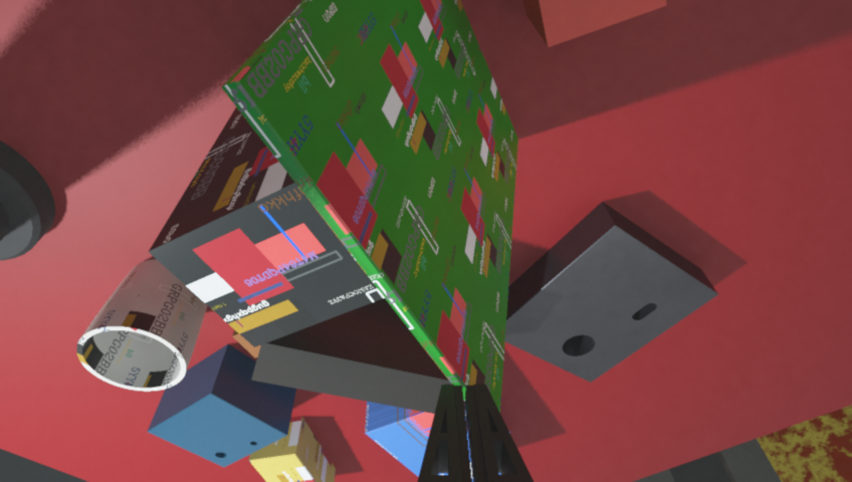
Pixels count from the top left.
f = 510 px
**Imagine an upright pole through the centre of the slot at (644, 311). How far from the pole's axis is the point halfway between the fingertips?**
0.20 meters

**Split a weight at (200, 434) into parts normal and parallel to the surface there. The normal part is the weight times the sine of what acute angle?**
90 degrees

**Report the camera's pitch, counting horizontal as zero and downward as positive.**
51 degrees

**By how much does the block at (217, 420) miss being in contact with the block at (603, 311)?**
0.18 meters

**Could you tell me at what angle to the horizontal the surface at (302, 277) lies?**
0 degrees

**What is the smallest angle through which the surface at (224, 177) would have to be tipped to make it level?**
90 degrees

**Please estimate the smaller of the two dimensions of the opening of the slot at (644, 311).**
0.01 meters

